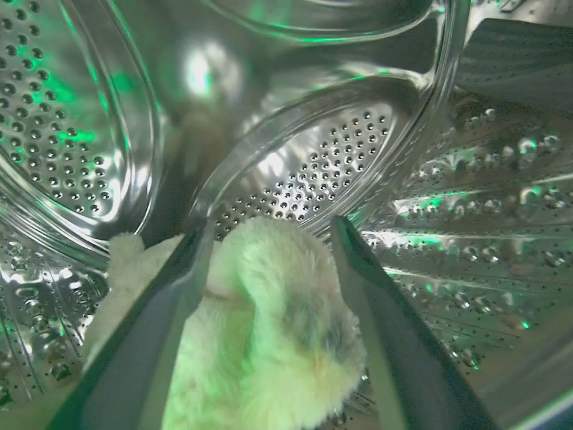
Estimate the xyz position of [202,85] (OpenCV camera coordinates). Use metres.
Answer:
(-0.087, -0.131, 0.288)

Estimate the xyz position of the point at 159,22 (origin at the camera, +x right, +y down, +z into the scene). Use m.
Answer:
(-0.115, -0.172, 0.247)

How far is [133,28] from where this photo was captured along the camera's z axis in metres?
0.24

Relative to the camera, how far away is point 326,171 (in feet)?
1.26

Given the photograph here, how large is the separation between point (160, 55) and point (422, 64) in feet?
0.94

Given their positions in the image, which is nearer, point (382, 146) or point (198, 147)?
point (198, 147)

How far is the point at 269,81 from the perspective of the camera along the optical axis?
31.2 cm

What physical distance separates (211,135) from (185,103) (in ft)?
0.14

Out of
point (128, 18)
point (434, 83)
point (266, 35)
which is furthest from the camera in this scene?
point (434, 83)

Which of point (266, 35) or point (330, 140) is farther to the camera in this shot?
point (330, 140)

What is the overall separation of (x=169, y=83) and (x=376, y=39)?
0.736ft

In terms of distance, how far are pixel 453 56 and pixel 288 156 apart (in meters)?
0.22

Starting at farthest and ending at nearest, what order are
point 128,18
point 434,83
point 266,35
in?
point 434,83, point 266,35, point 128,18

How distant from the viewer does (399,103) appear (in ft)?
1.19

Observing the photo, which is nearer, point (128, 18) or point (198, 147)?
point (128, 18)

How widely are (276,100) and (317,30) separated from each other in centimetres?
8.1

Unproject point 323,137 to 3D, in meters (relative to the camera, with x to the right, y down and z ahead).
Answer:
(0.044, -0.098, 0.367)

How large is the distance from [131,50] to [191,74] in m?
0.06

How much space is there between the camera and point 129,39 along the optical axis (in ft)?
0.81

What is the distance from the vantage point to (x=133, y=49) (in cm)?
25.2

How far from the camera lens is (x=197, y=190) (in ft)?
1.08

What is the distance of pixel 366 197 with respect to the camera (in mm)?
414

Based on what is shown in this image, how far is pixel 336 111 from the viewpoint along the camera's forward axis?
35.4 cm
